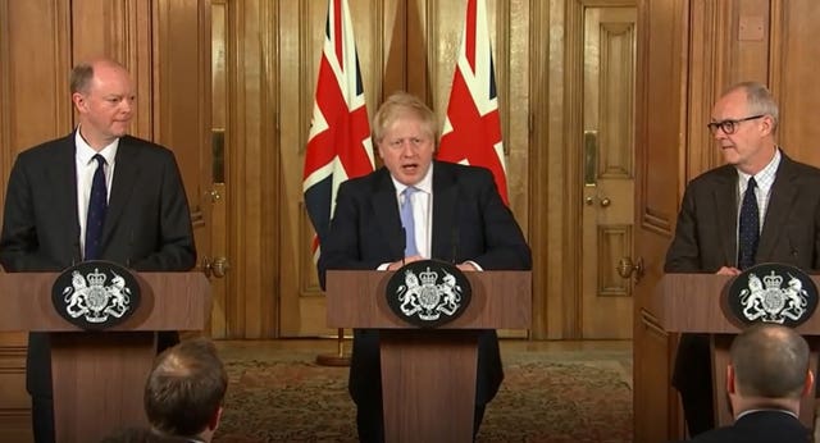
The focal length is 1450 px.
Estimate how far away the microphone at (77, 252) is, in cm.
416.8
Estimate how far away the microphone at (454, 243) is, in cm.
433.2
